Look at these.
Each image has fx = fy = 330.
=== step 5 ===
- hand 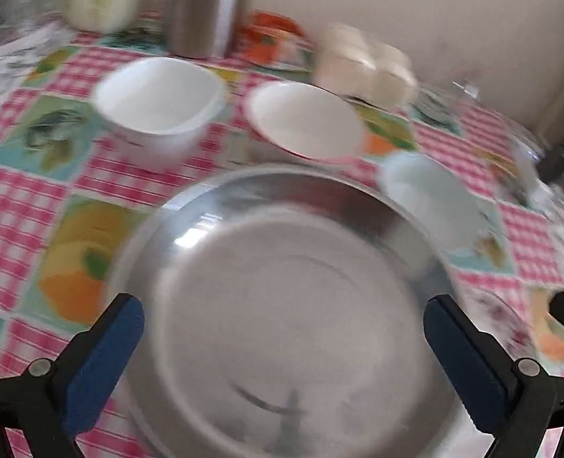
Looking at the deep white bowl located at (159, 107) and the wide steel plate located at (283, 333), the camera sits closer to the wide steel plate.
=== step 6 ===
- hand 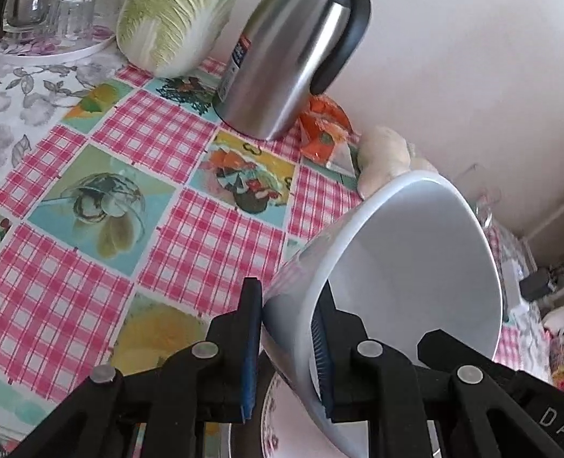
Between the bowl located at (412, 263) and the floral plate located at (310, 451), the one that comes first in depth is the bowl.
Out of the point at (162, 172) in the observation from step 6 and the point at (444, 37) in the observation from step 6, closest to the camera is the point at (162, 172) in the observation from step 6.
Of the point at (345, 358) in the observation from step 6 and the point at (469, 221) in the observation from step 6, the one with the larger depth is the point at (469, 221) in the observation from step 6.
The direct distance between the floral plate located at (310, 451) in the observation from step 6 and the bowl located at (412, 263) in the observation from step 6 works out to 16.7 cm.
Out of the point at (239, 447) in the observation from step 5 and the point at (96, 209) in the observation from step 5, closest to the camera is the point at (239, 447) in the observation from step 5.
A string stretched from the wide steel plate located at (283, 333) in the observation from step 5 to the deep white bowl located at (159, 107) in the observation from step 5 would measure 25.5 cm.
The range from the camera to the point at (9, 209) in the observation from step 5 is 21.8 cm.
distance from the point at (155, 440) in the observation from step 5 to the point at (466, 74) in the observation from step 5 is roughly 53.4 cm
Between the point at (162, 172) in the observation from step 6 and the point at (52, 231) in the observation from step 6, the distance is 13.6 cm.
